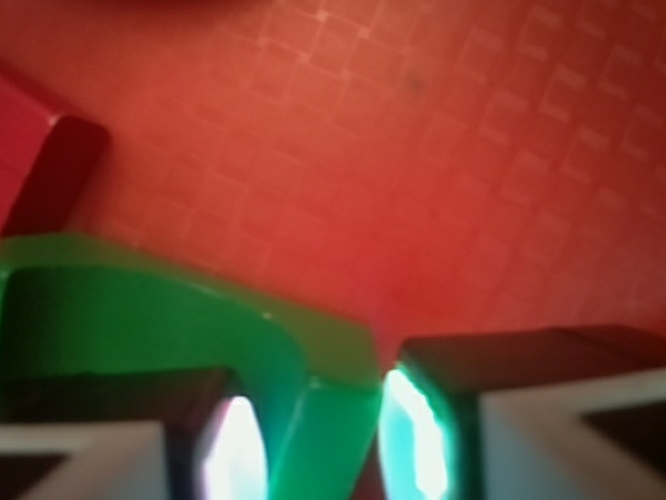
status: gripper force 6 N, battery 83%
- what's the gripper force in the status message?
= the gripper force is 6 N.
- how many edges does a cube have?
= a cube has 12 edges.
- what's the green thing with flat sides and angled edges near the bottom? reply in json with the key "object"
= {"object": "block"}
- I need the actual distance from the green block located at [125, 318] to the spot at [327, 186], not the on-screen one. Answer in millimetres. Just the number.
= 41
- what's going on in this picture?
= it's a blurry close-up from a gripper camera, with the gripper's fingers around a green block and part of a red object at the left, over a reddish woven-textured surface.
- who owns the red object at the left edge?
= i can't tell who owns it from a photo.
